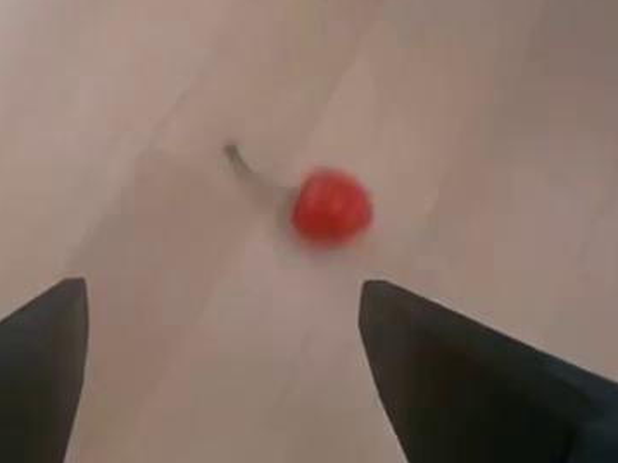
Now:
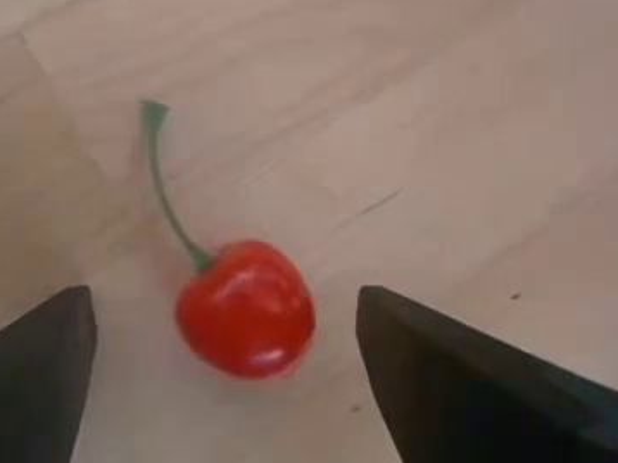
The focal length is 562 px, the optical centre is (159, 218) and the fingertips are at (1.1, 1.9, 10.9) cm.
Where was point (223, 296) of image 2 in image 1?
[314, 200]
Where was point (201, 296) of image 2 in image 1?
[301, 205]
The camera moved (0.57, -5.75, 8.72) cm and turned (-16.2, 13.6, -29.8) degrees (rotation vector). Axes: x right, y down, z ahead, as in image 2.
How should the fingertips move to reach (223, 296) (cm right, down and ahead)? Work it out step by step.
Match in image 1: (314, 200)
Lens distortion: small
Corrected for the turn = (314, 200) rotated by (16.2, -13.6, 29.8) degrees = (214, 92)
Parallax in y = 92 - 296 = -204 px
Pixels from centre = 92 - 218 = -126 px
Depth = (focal length · move down - pixels from centre · move ahead) / parallax = (562 · (-5.75) - (-126) · 8.72) / (-204) = (-3231.5 - (-1098.72)) / (-204) = -2132.78 / (-204) = 10.5 cm
Right of the camera = (x - centre x) · depth / focal length = (223 - 159) · 10.5 / 562 = 1.2 cm
Down from the camera = (y - centre y) · depth / focal length = (296 - 218) · 10.5 / 562 = 1.5 cm
Offset = (right, down, depth) - fingertips = (1.2, 1.5, 10.5) - (1.1, 1.9, 10.9) = (0.1, -0.4, -0.4) cm
Between the fingers? yes
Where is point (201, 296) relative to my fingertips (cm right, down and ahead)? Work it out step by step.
Match in image 1: (301, 205)
Lens distortion: small
Corrected for the turn = (301, 205) rotated by (16.2, -13.6, 29.8) degrees = (201, 90)
Parallax in y = 90 - 296 = -206 px
Pixels from centre = 90 - 218 = -128 px
Depth = (focal length · move down - pixels from centre · move ahead) / parallax = (562 · (-5.75) - (-128) · 8.72) / (-206) = (-3231.5 - (-1116.16)) / (-206) = -2115.34 / (-206) = 10.3 cm
Right of the camera = (x - centre x) · depth / focal length = (201 - 159) · 10.3 / 562 = 0.8 cm
Down from the camera = (y - centre y) · depth / focal length = (296 - 218) · 10.3 / 562 = 1.4 cm
Offset = (right, down, depth) - fingertips = (0.8, 1.4, 10.3) - (1.1, 1.9, 10.9) = (-0.3, -0.5, -0.6) cm
Between the fingers? yes
